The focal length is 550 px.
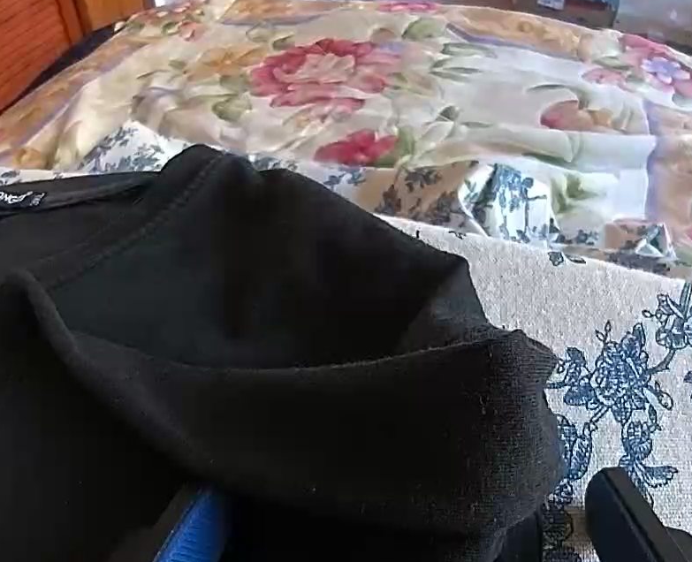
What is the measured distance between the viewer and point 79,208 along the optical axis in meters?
0.20

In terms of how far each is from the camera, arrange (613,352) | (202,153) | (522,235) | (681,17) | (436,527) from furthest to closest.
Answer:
(681,17), (522,235), (202,153), (613,352), (436,527)

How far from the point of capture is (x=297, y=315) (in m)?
0.14

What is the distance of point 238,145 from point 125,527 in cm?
67.0

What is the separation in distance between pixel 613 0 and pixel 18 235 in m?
1.70

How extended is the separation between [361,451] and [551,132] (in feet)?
2.23

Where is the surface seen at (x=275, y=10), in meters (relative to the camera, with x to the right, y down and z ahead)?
(-0.173, -0.615, 1.121)

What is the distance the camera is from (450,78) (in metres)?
0.85

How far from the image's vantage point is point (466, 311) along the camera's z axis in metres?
0.12

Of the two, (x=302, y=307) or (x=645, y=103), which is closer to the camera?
(x=302, y=307)

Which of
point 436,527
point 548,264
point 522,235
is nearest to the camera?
point 436,527

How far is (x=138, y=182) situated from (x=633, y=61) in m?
0.99

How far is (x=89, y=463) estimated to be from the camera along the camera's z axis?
119mm

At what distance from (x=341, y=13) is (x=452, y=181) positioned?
0.79 m

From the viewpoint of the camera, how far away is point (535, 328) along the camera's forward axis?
14.0cm

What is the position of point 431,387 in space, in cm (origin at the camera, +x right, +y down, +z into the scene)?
(1.4, 1.8, 9.0)

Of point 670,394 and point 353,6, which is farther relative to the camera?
point 353,6

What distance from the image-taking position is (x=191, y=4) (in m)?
1.16

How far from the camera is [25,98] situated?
91.3 centimetres

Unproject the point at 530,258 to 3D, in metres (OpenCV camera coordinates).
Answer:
(0.056, -0.007, 0.159)

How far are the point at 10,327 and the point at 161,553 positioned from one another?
0.11m

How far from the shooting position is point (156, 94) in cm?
89.4
